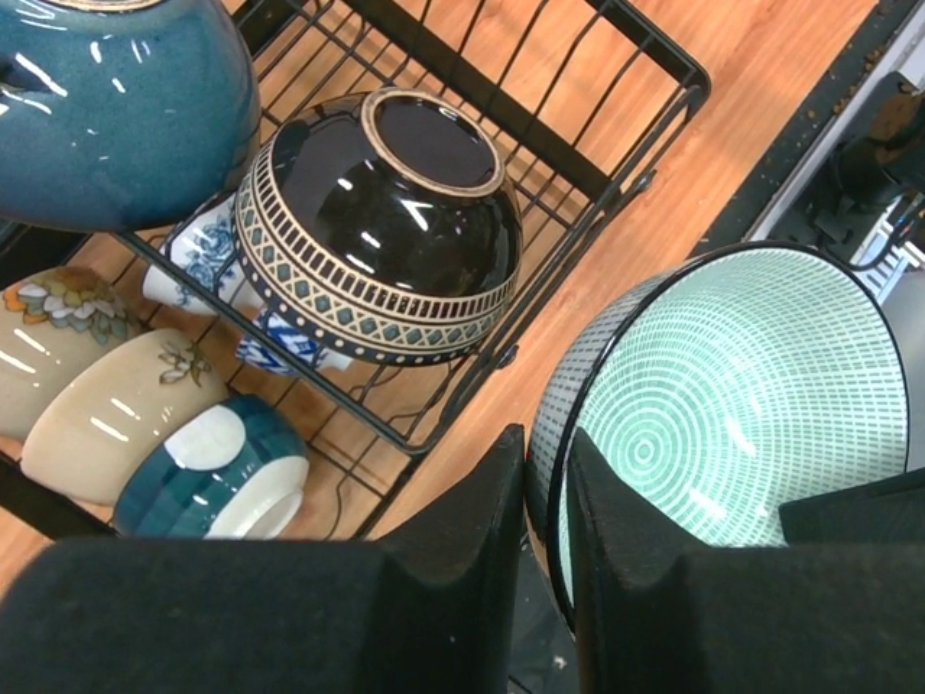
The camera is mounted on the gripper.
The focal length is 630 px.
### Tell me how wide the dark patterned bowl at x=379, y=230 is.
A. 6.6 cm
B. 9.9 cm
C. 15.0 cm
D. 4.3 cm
B

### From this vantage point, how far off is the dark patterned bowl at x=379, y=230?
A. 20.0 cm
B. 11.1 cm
A

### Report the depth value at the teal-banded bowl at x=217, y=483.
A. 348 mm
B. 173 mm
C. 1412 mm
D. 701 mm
A

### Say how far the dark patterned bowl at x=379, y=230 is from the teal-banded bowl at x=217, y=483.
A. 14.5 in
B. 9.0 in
B

